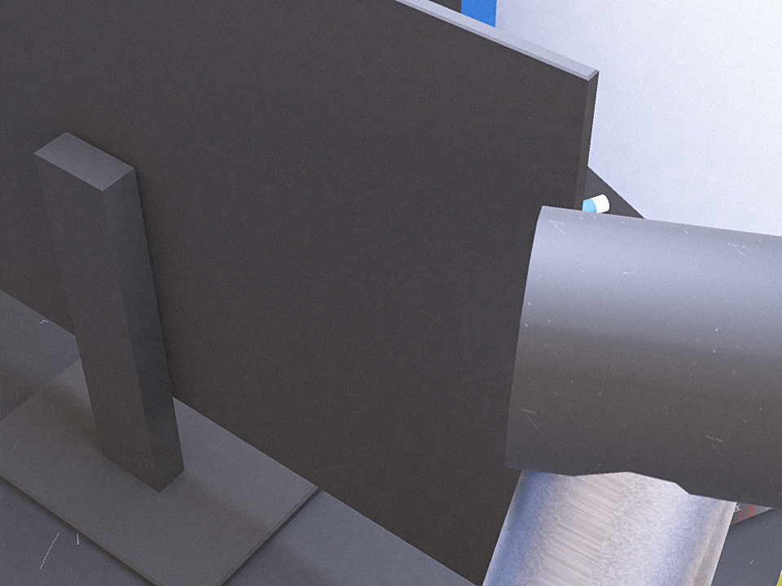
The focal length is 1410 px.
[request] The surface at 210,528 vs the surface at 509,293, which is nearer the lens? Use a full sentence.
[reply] The nearer to the camera, of the surface at 210,528 and the surface at 509,293, is the surface at 509,293.
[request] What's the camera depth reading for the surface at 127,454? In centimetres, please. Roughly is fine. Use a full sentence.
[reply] From where the picture was taken, the surface at 127,454 is about 96 cm away.
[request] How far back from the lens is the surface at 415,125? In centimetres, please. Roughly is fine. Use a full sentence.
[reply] In this image, the depth of the surface at 415,125 is roughly 63 cm.
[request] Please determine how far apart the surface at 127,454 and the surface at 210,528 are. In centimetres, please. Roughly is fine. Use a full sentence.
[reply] The Euclidean distance from the surface at 127,454 to the surface at 210,528 measures 8 cm.
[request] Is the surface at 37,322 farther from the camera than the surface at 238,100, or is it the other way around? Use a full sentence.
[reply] For the surface at 37,322 versus the surface at 238,100, the deeper object is the surface at 37,322.
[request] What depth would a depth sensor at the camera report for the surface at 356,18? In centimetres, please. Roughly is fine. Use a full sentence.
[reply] The camera sees the surface at 356,18 at a depth of 61 cm.
